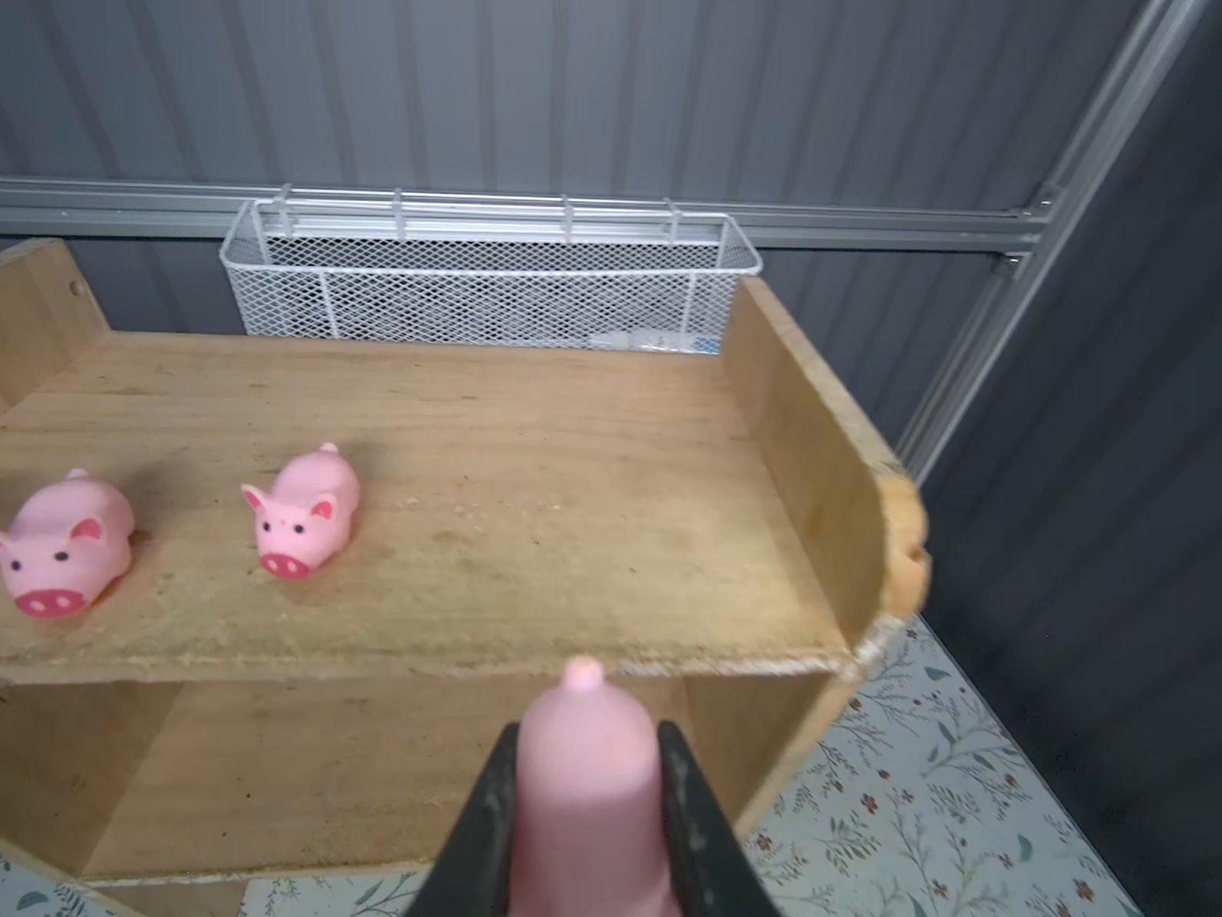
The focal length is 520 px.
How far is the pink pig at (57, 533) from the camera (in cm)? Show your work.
Actual size ≈ 4.1 cm
Edges: (34, 493), (95, 598)
Size in the image = √((95 − 34)² + (598 − 493)²) = 121 px
Distance from the camera = focal length × actual size ÷ size in the image = 520 × 4.1 ÷ 121 = 17.6 cm
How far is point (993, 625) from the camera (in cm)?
66.9
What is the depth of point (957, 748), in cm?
59.5
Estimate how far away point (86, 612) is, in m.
0.177
